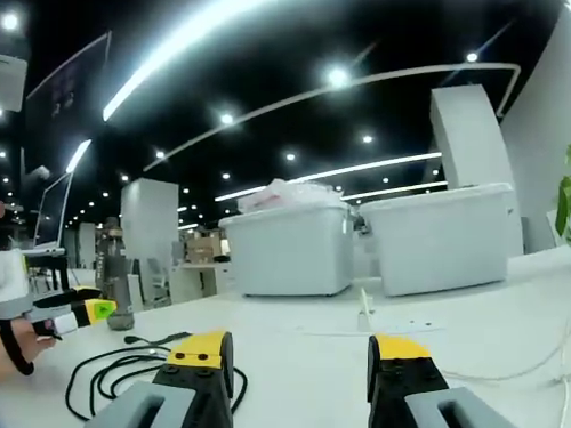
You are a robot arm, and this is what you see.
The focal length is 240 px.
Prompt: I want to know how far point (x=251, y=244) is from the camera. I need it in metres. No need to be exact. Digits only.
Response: 0.8

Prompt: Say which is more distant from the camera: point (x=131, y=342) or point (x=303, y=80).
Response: point (x=303, y=80)

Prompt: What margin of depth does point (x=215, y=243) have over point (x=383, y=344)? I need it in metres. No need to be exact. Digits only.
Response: 4.4

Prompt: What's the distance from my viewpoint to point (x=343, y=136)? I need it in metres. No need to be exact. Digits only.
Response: 4.1

